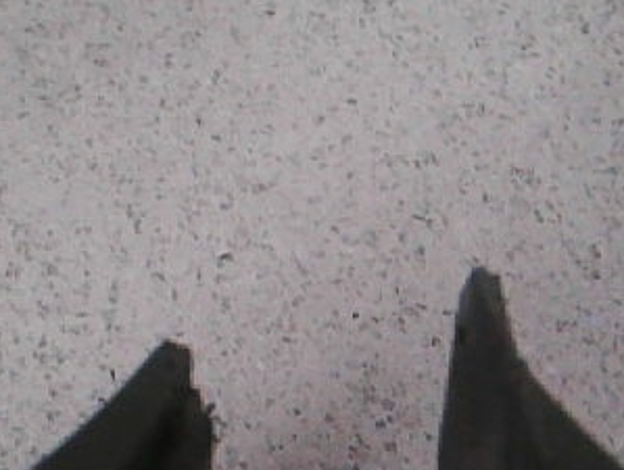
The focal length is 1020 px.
estimated depth of point column 46, row 120 = 29.8 cm.
d(point column 46, row 120, point column 414, row 385) = 13.0 cm.
point column 272, row 372 distance to camera = 26.8 cm.
depth of point column 216, row 370 = 26.8 cm.
